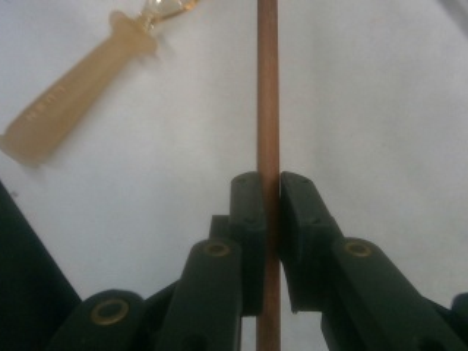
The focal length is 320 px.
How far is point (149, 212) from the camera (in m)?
0.146
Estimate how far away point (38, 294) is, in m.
0.166
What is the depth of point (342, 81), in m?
0.149
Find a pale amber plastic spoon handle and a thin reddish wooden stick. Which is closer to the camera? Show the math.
Pale amber plastic spoon handle: at (35, 133), depth ≈ 13.1 cm
Thin reddish wooden stick: at (268, 323), depth ≈ 8.9 cm
Compare the depths: 8.9 < 13.1
Answer: thin reddish wooden stick
